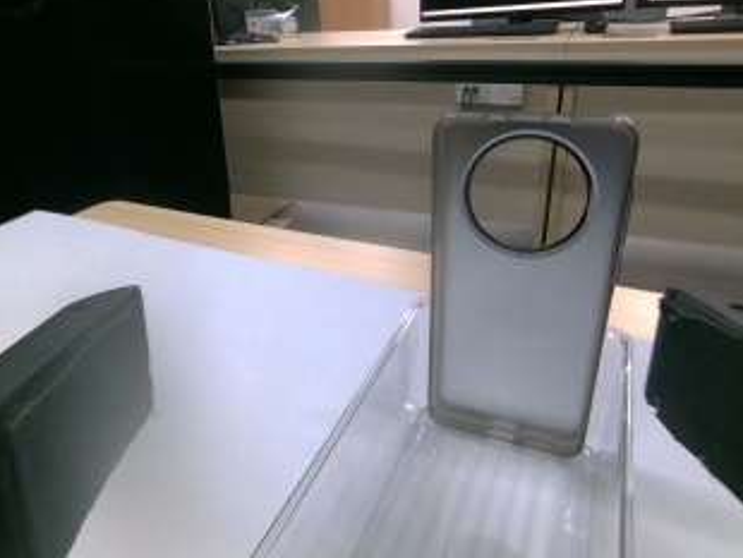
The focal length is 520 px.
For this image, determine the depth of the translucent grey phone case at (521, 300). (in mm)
240mm.

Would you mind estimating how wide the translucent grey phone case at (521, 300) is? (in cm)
7.7cm.

